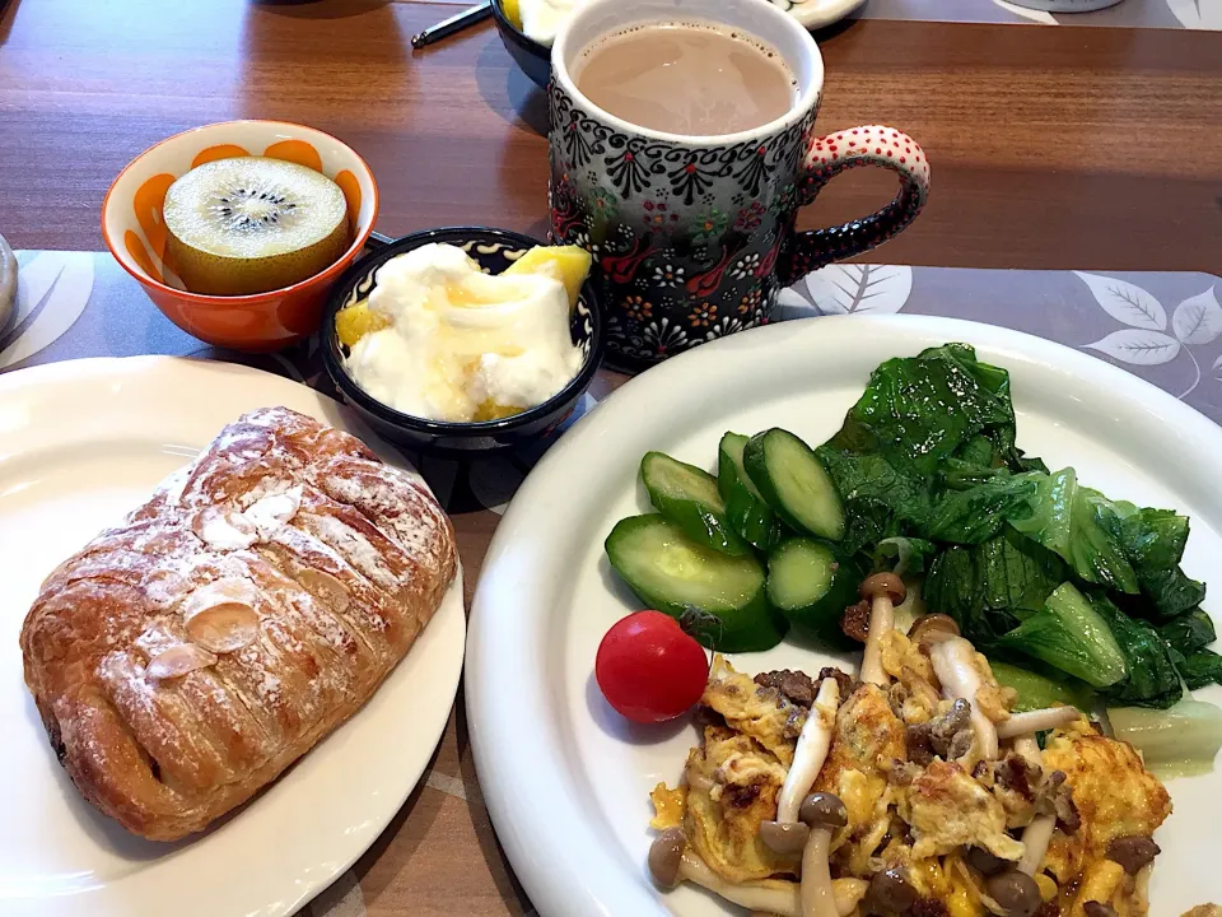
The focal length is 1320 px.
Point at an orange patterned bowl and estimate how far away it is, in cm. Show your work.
Position in the image: (232, 312)
Edges: (110, 246), (377, 210)
Size in pixels = √((377 − 110)² + (246 − 210)²) = 269 px
Real size ≈ 9.4 cm
Depth = focal length × real size / size in pixels = 1320 × 9.4 / 269 = 46.1 cm
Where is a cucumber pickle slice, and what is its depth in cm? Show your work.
Position in the image: (696, 583)
Edges: (611, 530), (780, 639)
Size in pixels = √((780 − 611)² + (639 − 530)²) = 201 px
Real size ≈ 6.4 cm
Depth = focal length × real size / size in pixels = 1320 × 6.4 / 201 = 42.0 cm
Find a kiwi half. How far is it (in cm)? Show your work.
Position in the image: (253, 226)
Edges: (167, 232), (346, 217)
Size in pixels = √((346 − 167)² + (232 − 217)²) = 180 px
Real size ≈ 6.2 cm
Depth = focal length × real size / size in pixels = 1320 × 6.2 / 180 = 45.5 cm
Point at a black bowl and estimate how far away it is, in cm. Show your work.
Position in the image: (443, 431)
Edges: (323, 321), (593, 377)
Size in pixels = √((593 − 323)² + (377 − 321)²) = 276 px
Real size ≈ 8.9 cm
Depth = focal length × real size / size in pixels = 1320 × 8.9 / 276 = 42.6 cm
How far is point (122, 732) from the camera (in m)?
0.353
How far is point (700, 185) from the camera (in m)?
0.418
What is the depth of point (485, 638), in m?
0.398
